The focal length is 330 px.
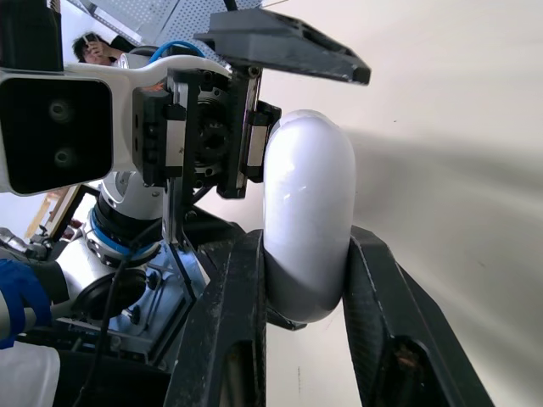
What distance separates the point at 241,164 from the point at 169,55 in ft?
0.18

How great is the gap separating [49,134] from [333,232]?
0.390ft

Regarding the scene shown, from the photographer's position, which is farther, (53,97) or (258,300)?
(53,97)

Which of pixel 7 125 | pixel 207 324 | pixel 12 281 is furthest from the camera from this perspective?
pixel 12 281

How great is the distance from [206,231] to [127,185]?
12.4cm

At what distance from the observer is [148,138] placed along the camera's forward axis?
0.450 feet

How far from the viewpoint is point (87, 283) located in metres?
0.29

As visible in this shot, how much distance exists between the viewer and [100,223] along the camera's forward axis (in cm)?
27.2

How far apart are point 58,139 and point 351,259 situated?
12.2 centimetres

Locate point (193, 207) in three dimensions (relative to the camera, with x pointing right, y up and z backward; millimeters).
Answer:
(-33, -1, -139)

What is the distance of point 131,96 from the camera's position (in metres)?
0.15

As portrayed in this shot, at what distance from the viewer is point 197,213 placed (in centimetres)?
14.0

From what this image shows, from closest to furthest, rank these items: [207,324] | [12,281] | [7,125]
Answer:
[207,324] < [7,125] < [12,281]

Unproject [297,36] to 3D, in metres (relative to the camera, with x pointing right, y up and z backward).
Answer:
(0.006, 0.044, -0.085)

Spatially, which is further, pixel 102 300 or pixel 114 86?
pixel 102 300

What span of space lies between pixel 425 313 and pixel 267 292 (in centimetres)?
3.6

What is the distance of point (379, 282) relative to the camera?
0.07 metres

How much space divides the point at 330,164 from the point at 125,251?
0.25 meters

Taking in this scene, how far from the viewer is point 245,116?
0.13 metres

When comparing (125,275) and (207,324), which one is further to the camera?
(125,275)

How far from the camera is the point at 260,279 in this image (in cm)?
7.0

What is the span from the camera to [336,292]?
0.08m

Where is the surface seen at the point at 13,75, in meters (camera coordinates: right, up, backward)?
(-0.087, 0.043, -0.109)
